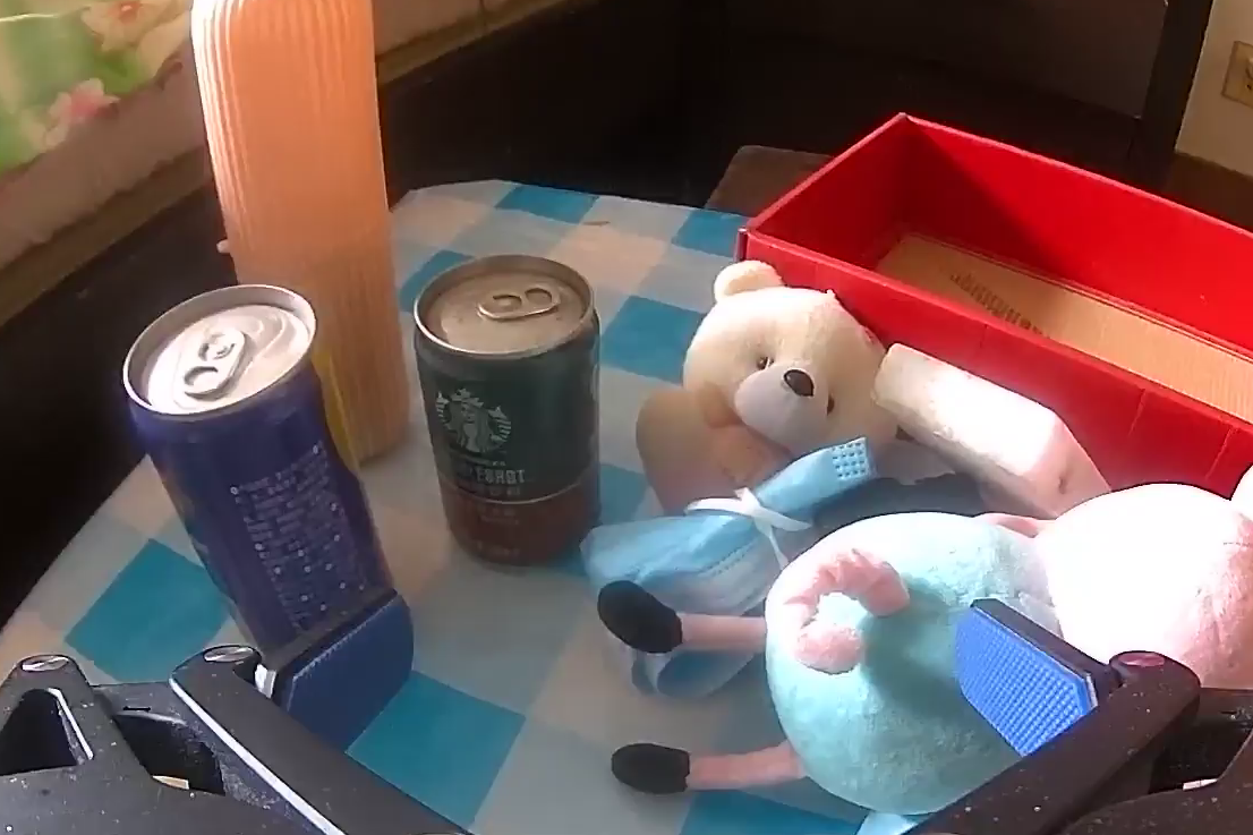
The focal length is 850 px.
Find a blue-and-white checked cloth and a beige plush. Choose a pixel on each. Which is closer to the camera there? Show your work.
Blue-and-white checked cloth: at (519, 701), depth ≈ 24.4 cm
Beige plush: at (783, 368), depth ≈ 27.6 cm
Comparison: 24.4 < 27.6
Closer: blue-and-white checked cloth
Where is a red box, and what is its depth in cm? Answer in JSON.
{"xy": [1142, 277], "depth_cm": 41.3}
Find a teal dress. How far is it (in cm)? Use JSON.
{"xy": [891, 736], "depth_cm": 17.3}
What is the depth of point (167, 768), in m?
0.080
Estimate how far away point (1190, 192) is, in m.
1.070
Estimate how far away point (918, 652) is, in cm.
17.1
